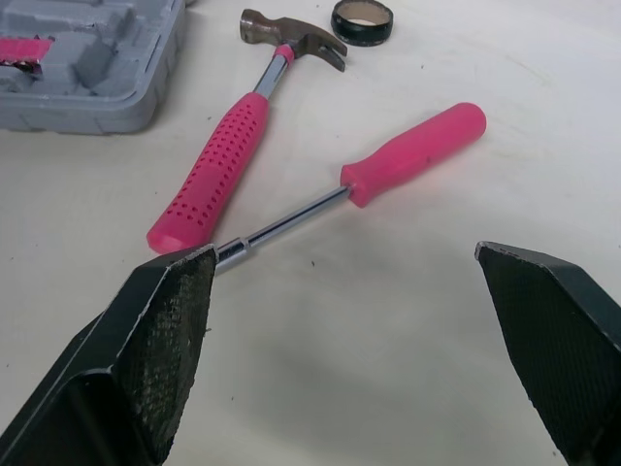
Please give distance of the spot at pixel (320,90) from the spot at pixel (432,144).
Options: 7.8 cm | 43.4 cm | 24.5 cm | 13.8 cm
7.8 cm
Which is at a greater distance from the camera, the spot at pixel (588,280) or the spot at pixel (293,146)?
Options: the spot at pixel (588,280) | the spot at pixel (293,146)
the spot at pixel (293,146)
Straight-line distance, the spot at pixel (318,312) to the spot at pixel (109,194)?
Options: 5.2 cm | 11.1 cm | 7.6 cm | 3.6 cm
11.1 cm
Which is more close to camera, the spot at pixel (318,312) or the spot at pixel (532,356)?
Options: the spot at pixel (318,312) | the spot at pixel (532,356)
the spot at pixel (532,356)
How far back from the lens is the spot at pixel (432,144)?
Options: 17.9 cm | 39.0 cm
17.9 cm
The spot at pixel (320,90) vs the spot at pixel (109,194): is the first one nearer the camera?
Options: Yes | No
No
